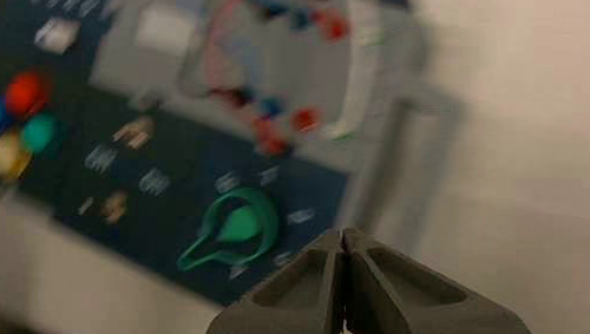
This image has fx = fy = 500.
<question>What's the z-distance of the spot at pixel <155, 270> from the camera?
[A] 0.197 metres [B] 0.117 metres [C] 0.069 metres [D] 0.332 metres</question>
<answer>[D] 0.332 metres</answer>
<question>What is the distance between the camera and the spot at pixel <582, 141>?
[A] 0.700 metres [B] 0.327 metres</question>
<answer>[B] 0.327 metres</answer>
<question>Answer this for the image: the spot at pixel <335, 133> closer to the camera than the spot at pixel <117, 207>?
[A] No [B] Yes</question>
<answer>[B] Yes</answer>
<question>Estimate the camera's range to the spot at pixel <448, 86>.
[A] 0.168 metres [B] 0.355 metres [C] 0.747 metres</question>
<answer>[B] 0.355 metres</answer>
<question>distance from camera to the spot at pixel <182, 248>?
[A] 0.844 metres [B] 0.325 metres [C] 1.361 metres [D] 0.524 metres</question>
<answer>[B] 0.325 metres</answer>
<question>How far off is the spot at pixel <557, 45> from whoever took this picture?
[A] 0.096 metres [B] 0.178 metres [C] 0.331 metres [D] 0.051 metres</question>
<answer>[C] 0.331 metres</answer>
